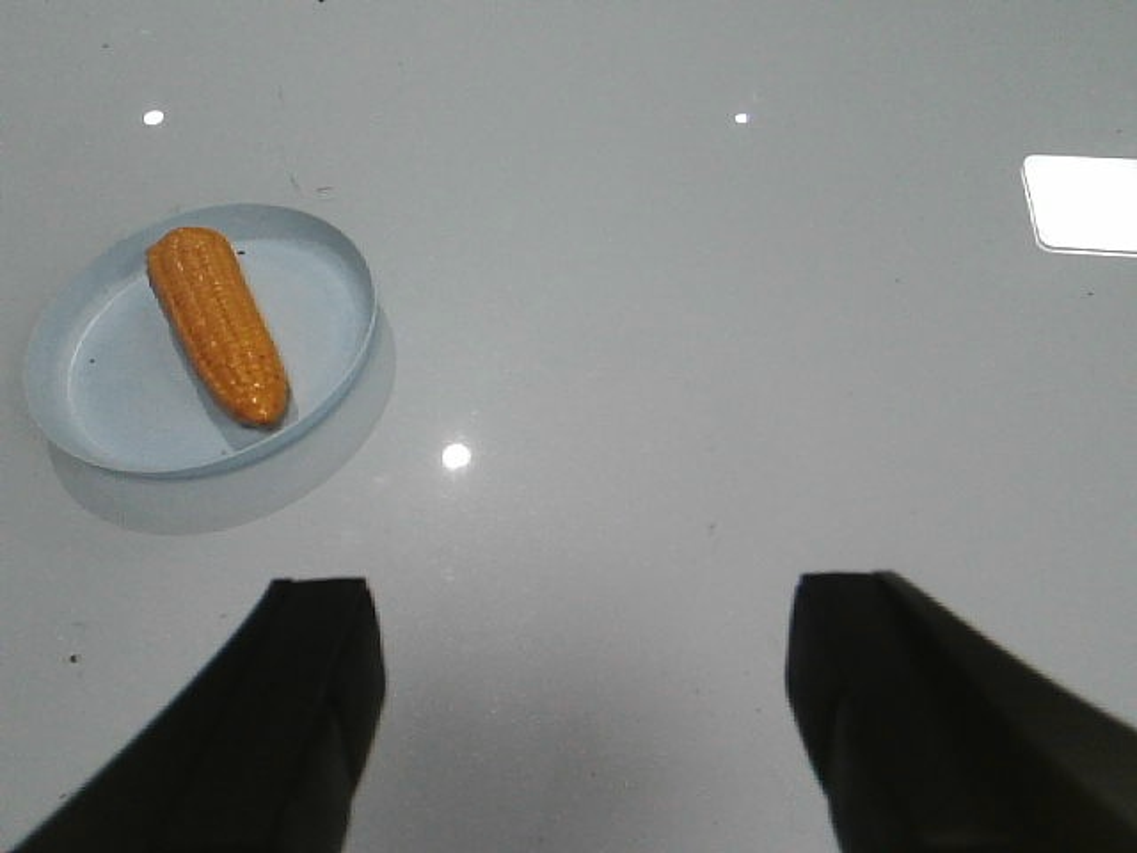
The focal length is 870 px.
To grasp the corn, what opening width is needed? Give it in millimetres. approximately 40 millimeters
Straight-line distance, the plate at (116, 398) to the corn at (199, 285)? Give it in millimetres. approximately 77 millimeters
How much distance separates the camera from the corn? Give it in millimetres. approximately 452 millimeters
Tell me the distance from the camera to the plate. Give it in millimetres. approximately 465 millimeters
